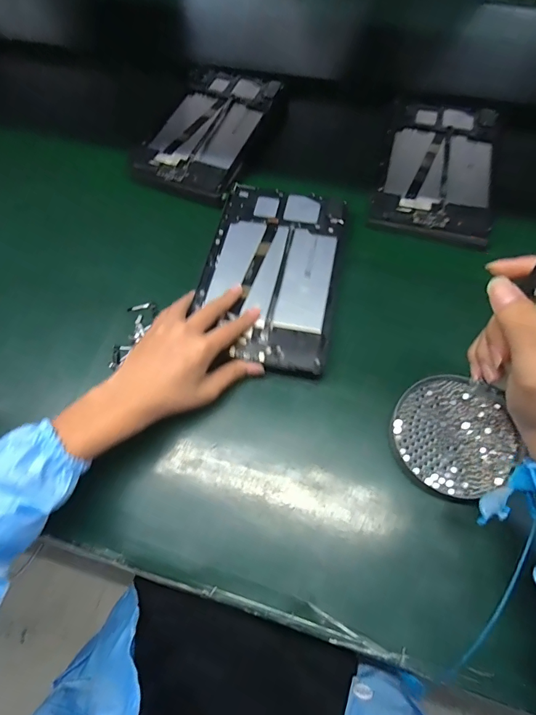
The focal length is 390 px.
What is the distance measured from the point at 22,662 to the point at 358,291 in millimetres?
1129

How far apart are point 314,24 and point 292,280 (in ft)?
3.084

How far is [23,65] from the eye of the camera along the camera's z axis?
2.723ft

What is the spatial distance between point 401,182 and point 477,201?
10.0cm

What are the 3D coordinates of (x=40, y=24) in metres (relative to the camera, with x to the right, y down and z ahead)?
(-0.717, -1.050, 1.238)

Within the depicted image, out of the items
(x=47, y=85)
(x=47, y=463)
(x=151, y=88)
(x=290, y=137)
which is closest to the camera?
(x=47, y=463)

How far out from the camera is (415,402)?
0.389 m

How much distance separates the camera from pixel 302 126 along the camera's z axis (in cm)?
61.8

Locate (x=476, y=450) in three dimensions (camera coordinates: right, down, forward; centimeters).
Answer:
(19.3, 8.6, 36.4)

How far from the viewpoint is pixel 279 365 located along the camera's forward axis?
1.301 feet

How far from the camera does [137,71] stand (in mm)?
1048

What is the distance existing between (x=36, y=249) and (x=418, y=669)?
0.727 m

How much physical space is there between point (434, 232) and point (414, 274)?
5.5 cm

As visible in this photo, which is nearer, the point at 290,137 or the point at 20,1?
the point at 290,137

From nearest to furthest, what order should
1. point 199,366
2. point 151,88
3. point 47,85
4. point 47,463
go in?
point 47,463 < point 199,366 < point 47,85 < point 151,88

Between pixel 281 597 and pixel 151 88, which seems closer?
pixel 281 597

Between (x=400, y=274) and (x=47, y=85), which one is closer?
(x=400, y=274)

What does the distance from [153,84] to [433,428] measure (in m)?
1.185

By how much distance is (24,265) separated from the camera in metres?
0.632

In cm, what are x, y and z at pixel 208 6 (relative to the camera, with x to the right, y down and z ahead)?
(-14.7, -86.9, 97.3)

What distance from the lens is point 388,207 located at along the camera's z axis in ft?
1.677

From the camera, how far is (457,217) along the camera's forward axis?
1.611ft

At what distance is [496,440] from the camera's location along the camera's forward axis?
1.196ft
